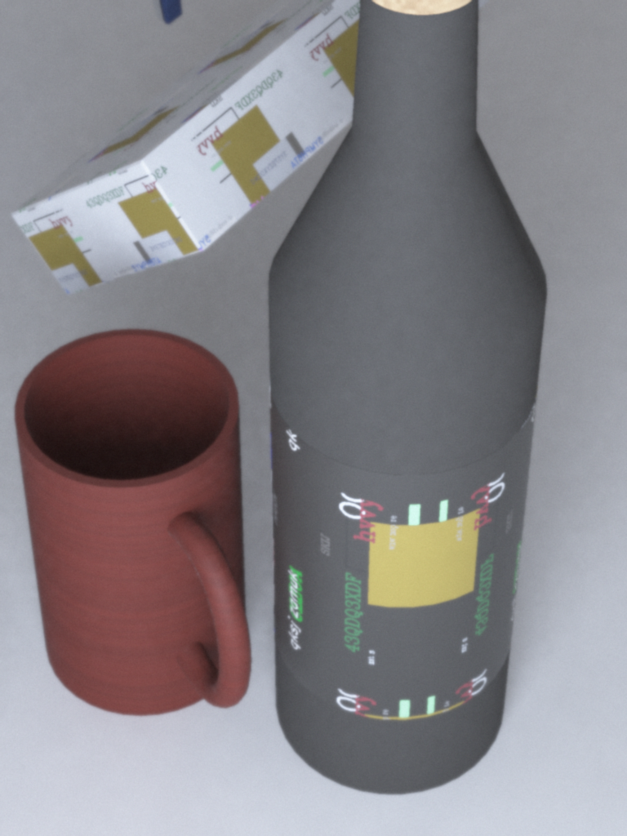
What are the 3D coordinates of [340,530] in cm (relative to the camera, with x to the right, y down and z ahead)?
(0.7, 3.2, 61.9)

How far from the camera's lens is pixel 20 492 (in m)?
0.795

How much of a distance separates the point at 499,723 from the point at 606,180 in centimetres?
29.2

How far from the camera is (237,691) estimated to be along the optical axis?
2.206ft

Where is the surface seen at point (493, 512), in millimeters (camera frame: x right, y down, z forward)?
(51, 27, 622)

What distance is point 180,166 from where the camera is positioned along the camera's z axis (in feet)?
2.350

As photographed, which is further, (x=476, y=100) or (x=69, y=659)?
(x=69, y=659)

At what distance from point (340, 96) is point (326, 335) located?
20.7 centimetres

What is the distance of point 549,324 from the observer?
85.8 cm

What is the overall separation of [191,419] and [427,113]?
201 millimetres

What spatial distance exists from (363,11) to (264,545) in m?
0.288

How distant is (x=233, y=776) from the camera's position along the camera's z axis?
708 millimetres

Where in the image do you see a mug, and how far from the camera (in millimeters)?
(137, 531), 660 millimeters

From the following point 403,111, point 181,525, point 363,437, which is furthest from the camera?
point 181,525

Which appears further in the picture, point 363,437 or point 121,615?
point 121,615

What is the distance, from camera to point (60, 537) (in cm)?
67.2

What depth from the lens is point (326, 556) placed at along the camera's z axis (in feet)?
2.069

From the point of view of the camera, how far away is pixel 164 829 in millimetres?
694
